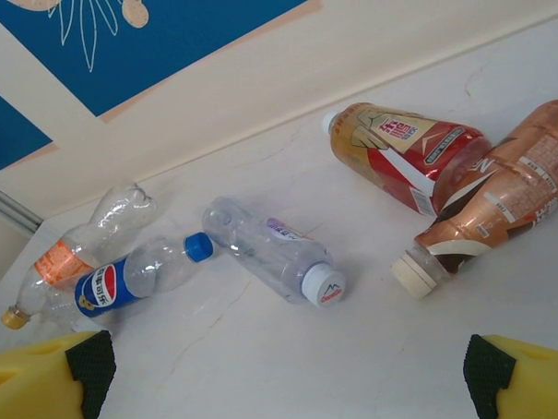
Q: My fingers vs the white-capped bottle at x=268, y=247: how far apart, left to right (mm)?
A: Left: 16 mm
Q: How far ahead of your fingertips is the white-capped bottle at x=268, y=247, counting only the way the gripper faces (mm)?
A: Approx. 198 mm
